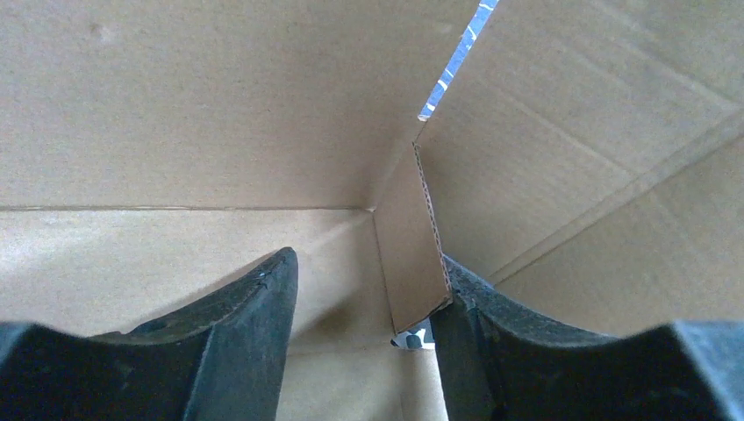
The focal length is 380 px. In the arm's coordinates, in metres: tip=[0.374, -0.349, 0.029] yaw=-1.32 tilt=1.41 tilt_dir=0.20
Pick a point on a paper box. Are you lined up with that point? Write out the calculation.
Paper box: pixel (219, 115)
Where the gripper would land if it went straight down: (355, 264)
Error right in the picture ≈ -0.055 m
Error up in the picture ≈ 0.019 m
Picture right, in the arm's axes = (cos(yaw), sin(yaw)) = (cos(-1.32), sin(-1.32)) = (0.248, -0.969)
Picture up, in the arm's axes = (-sin(yaw), cos(yaw)) = (0.969, 0.248)
Move = error right × picture right + error up × picture up = -0.055 × (0.248, -0.969) + 0.019 × (0.969, 0.248) = (0.005, 0.058) m
Target = tip + move = (0.374, -0.349) + (0.005, 0.058) = (0.379, -0.291) m
Length of the move = √(0.005² + 0.058²) = 0.058 m
Lined up (within 0.02 m)? 0.058 ≥ 0.02, so no
